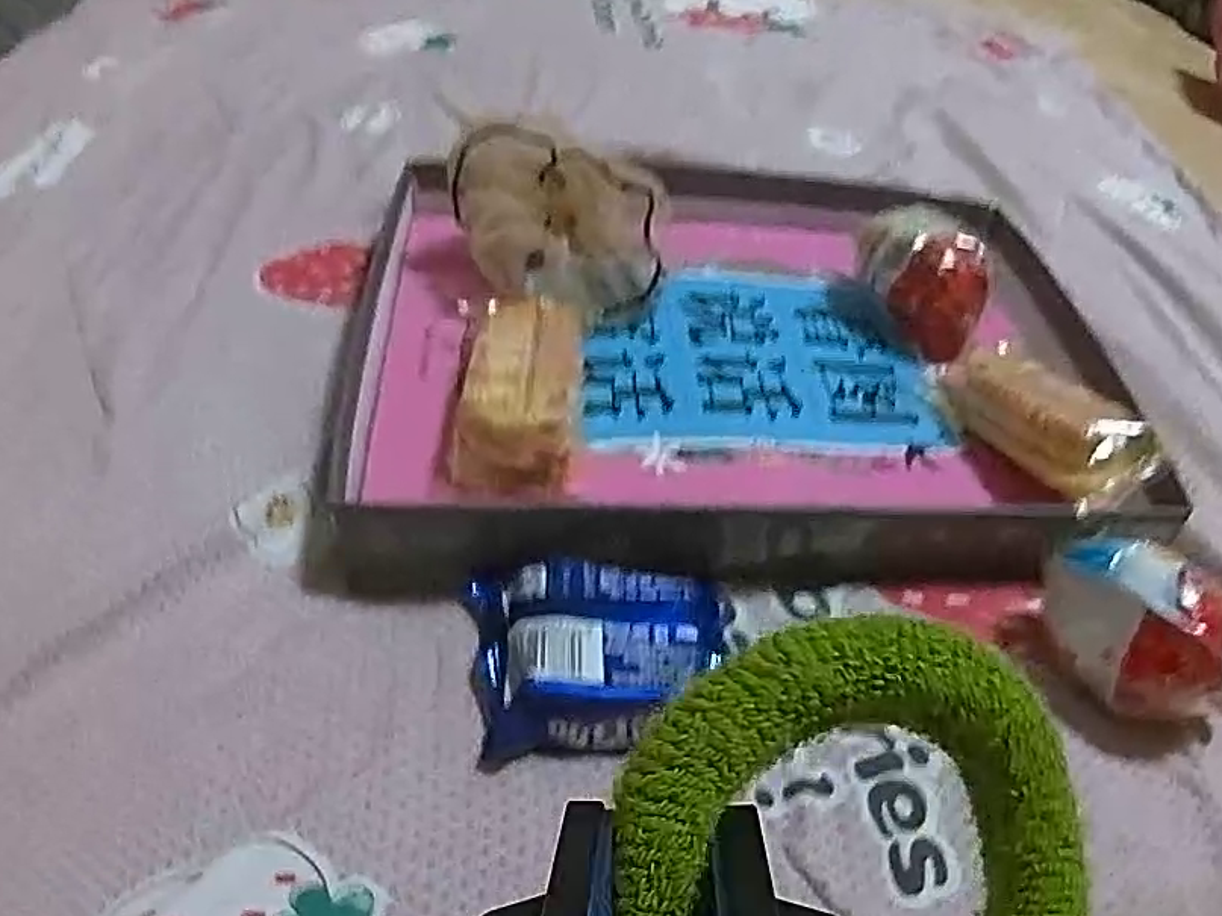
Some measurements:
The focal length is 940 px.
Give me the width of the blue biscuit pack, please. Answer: 7.1 cm
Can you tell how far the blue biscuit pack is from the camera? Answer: 25.2 cm
